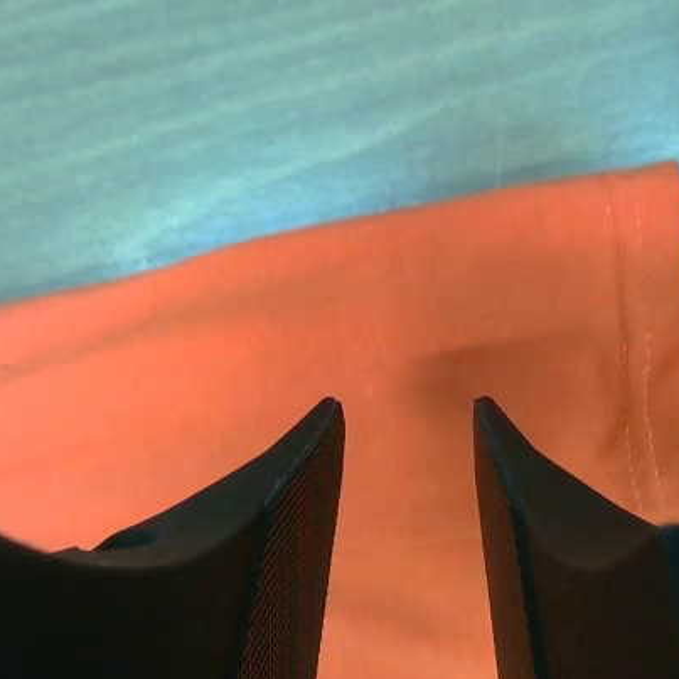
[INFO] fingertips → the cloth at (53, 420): 12.3 cm.
